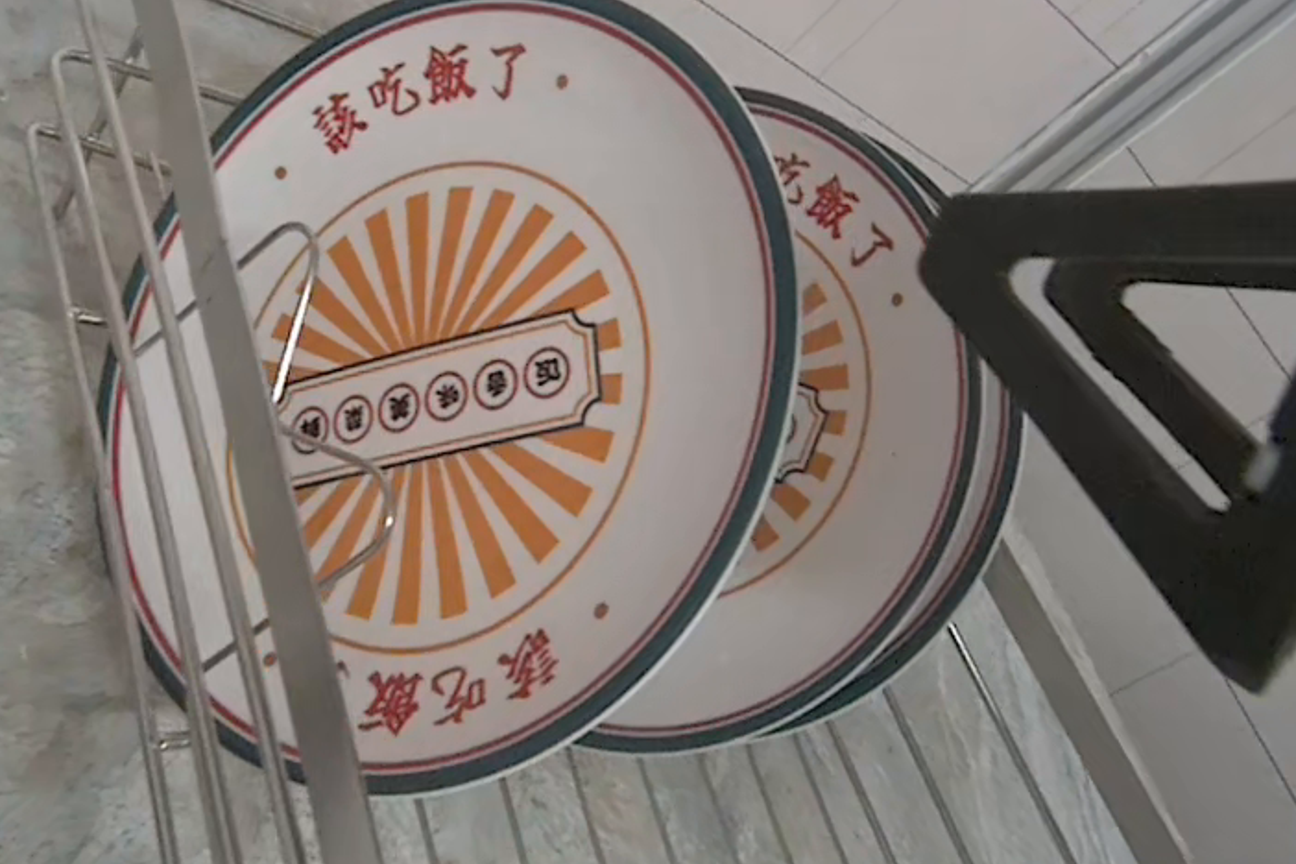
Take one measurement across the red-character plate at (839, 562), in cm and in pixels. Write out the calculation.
True span ≈ 14.9 cm
Opposite edges: (747, 736), (890, 159)
Apparent span = √((890 − 747)² + (736 − 159)²) = 594 px
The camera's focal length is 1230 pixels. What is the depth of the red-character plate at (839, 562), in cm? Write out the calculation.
Depth = focal length × true span ÷ apparent span = 1230 × 14.9 ÷ 594 = 30.9 cm
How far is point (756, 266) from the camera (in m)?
0.255
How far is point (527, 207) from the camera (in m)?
0.298
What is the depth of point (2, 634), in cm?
28.9
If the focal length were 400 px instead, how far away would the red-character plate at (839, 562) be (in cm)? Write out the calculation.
Depth = focal length × true span ÷ apparent span = 400 × 14.9 ÷ 594 = 10.0 cm
